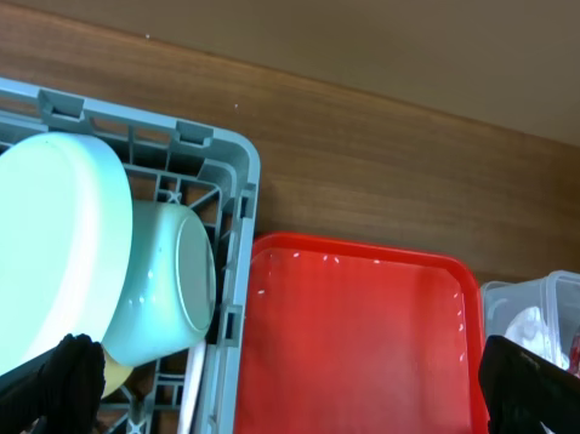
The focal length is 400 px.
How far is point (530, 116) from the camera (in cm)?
55.4
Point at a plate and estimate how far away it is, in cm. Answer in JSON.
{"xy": [24, 264], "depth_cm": 21.5}
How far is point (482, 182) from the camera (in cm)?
54.0
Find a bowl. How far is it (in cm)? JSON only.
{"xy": [165, 283], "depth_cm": 23.6}
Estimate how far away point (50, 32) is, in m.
0.392
